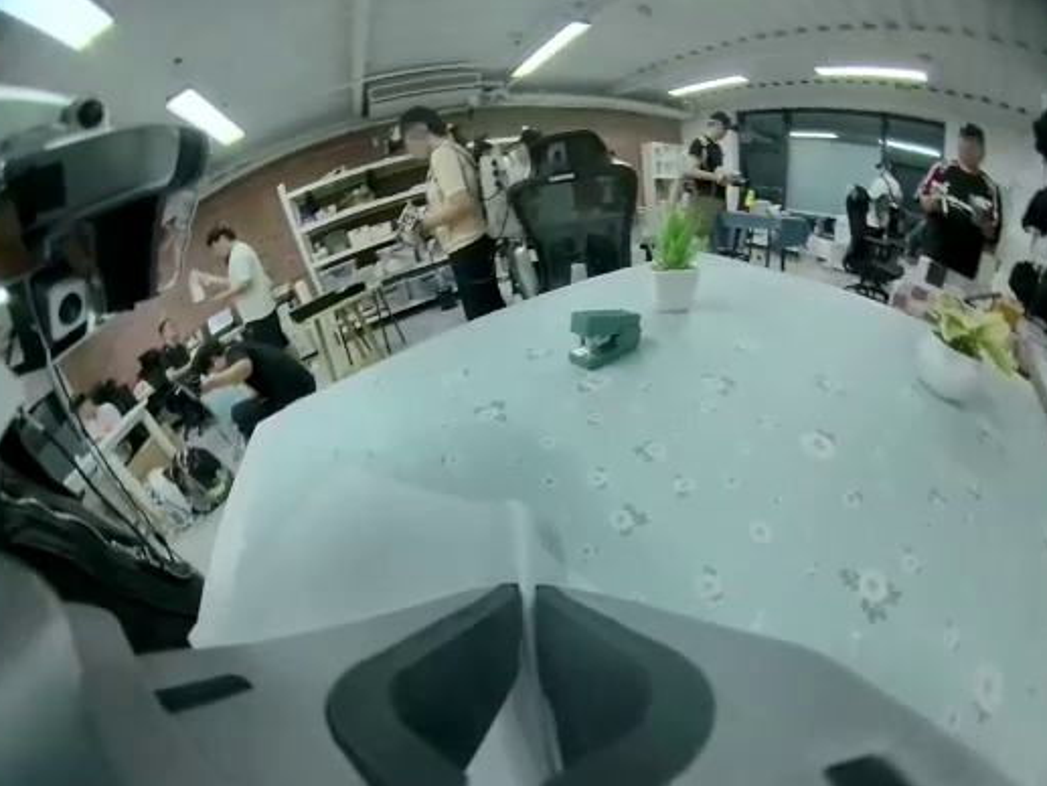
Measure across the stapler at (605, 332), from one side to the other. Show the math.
Actual span ≈ 4.2 cm
Edge pixels: (605, 310), (605, 363)
Span in the image = 363 - 310 = 53 px
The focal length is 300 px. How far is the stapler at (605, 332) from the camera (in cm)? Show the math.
Distance = focal length * actual span / span in the image = 300 * 4.2 / 53 = 23.8 cm
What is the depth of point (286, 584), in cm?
13.4
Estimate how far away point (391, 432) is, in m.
0.23
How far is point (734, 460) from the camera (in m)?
0.14
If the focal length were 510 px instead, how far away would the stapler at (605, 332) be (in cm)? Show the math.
Distance = focal length * actual span / span in the image = 510 * 4.2 / 53 = 40.4 cm
